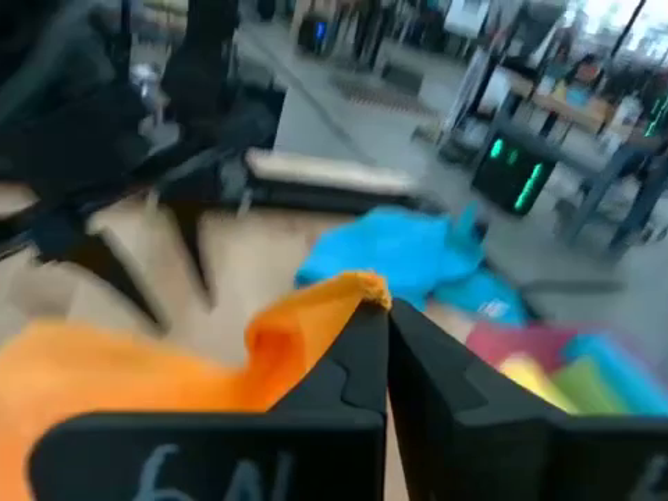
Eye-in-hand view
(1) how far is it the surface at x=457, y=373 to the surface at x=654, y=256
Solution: 171.9 in
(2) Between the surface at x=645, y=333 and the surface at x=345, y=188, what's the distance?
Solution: 101.8 in
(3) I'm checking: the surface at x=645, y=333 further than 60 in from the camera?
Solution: yes
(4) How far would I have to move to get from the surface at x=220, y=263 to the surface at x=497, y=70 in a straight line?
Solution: 166.2 in
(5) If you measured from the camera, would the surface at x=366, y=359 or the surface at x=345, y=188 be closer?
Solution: the surface at x=366, y=359
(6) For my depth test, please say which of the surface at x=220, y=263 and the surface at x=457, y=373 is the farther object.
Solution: the surface at x=220, y=263
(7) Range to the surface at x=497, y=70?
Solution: 157.7 in
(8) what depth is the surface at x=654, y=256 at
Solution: 141.3 in
